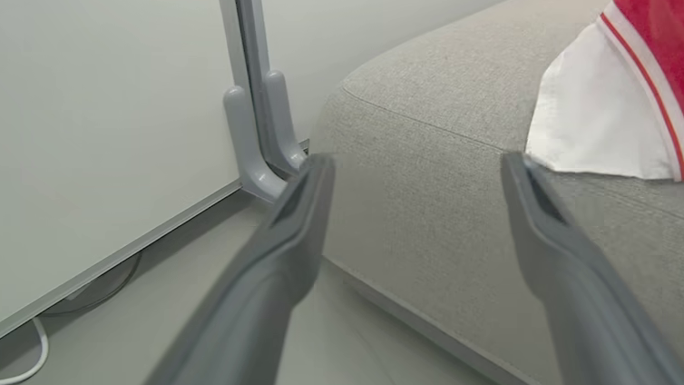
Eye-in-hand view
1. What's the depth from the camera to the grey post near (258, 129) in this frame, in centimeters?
about 80.6 cm
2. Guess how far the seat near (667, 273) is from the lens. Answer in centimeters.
about 27.8 cm
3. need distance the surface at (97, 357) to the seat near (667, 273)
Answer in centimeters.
about 66.8 cm
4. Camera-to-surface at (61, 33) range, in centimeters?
about 52.3 cm
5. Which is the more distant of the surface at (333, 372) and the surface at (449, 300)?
the surface at (333, 372)
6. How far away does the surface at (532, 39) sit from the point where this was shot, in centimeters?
about 47.7 cm
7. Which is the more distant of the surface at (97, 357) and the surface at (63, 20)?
the surface at (97, 357)
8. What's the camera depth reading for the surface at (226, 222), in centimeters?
about 84.7 cm
